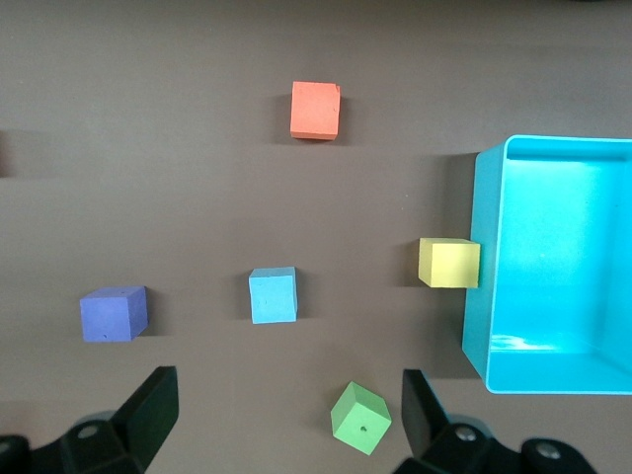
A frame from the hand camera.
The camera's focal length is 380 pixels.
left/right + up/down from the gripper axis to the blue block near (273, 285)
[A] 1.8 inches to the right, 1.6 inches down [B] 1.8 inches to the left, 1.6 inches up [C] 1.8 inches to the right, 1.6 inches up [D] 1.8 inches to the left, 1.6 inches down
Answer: D
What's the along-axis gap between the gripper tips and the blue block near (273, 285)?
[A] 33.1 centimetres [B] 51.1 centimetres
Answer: A
